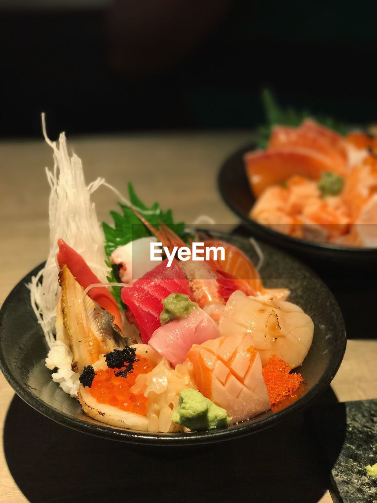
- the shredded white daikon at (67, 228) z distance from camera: 44 centimetres
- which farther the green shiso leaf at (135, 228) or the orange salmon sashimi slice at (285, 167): the orange salmon sashimi slice
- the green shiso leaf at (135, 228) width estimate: 6 centimetres
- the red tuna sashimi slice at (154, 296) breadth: 3 centimetres
